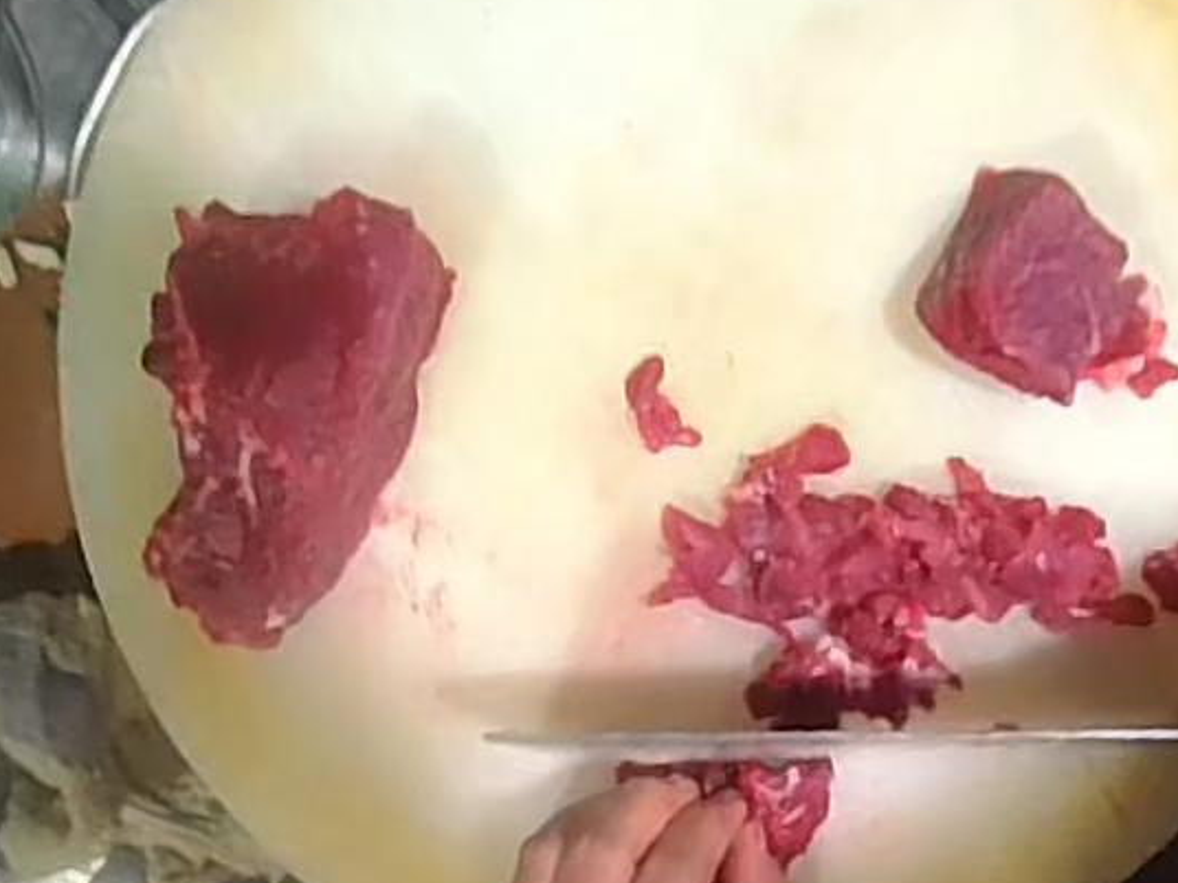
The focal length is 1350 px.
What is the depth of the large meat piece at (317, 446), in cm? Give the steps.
Edges: (344, 189), (214, 643)
True size ≈ 14.2 cm
Apparent size = √((344 - 214)² + (643 - 189)²) = 472 px
Depth = focal length · true size / apparent size = 1350 · 14.2 / 472 = 40.6 cm
